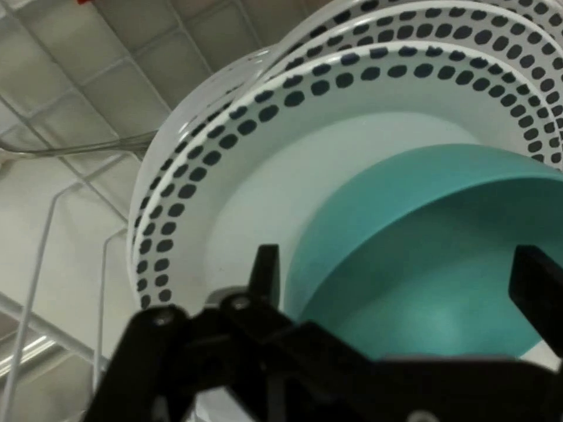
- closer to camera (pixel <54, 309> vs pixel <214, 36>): Pixel <214, 36>.
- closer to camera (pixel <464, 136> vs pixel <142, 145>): Pixel <464, 136>.
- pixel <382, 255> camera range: 25.3 cm.
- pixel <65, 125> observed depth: 25.8 cm.
